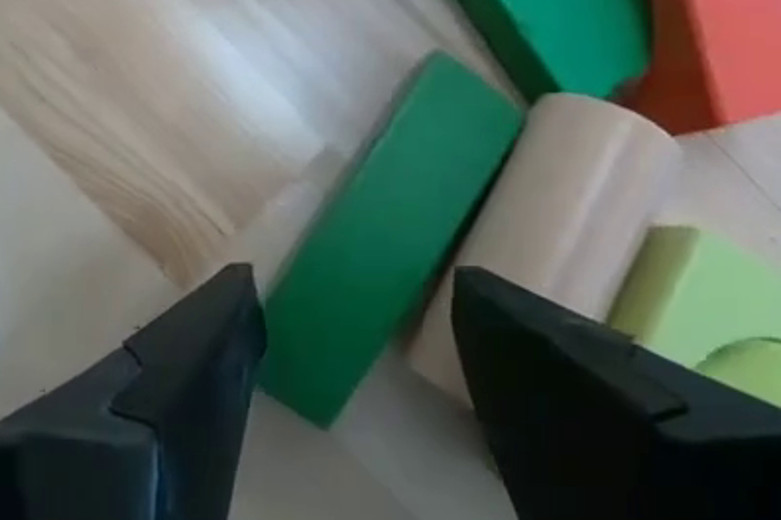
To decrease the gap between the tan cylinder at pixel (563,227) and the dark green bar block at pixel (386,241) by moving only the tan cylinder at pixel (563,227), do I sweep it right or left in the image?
left
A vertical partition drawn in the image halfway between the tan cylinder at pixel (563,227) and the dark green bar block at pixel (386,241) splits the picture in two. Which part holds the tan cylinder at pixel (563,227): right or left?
right
